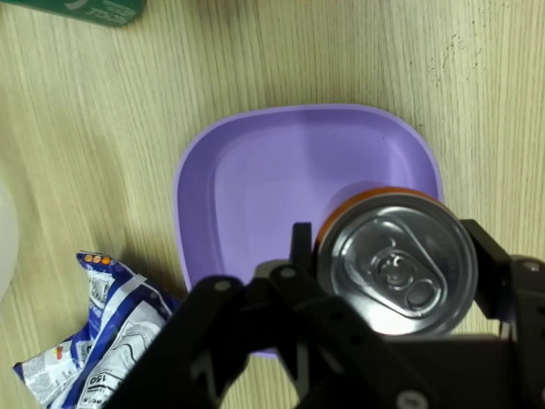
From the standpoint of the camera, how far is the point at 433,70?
27.5 cm

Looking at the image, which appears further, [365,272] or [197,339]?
[365,272]

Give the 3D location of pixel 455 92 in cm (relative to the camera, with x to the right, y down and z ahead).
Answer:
(12.5, -7.7, 27.6)

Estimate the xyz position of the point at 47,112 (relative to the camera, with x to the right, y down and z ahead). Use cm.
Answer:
(-16.8, -6.9, 32.9)

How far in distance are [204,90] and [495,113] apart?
205 mm

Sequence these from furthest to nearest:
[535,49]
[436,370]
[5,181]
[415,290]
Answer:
[5,181]
[535,49]
[415,290]
[436,370]

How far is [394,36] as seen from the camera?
0.274 metres

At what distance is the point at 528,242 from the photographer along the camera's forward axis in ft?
0.962

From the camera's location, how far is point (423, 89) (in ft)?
0.915

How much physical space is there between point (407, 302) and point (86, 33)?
29.1 cm

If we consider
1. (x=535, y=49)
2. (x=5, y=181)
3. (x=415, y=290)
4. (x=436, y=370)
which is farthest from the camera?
(x=5, y=181)

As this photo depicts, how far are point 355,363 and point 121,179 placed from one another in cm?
29.1

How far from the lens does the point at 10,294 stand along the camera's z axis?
0.378 m

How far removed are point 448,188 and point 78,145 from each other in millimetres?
280

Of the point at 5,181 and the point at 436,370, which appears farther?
the point at 5,181

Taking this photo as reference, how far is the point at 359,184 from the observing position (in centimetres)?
30.2

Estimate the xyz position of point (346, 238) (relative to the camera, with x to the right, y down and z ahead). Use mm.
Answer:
(26, 12, 141)

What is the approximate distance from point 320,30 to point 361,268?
0.198 m

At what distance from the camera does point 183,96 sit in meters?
0.309

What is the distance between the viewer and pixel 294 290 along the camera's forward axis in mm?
114

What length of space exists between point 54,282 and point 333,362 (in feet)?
1.135

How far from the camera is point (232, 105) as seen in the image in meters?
0.304

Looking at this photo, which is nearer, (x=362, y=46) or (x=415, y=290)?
(x=415, y=290)
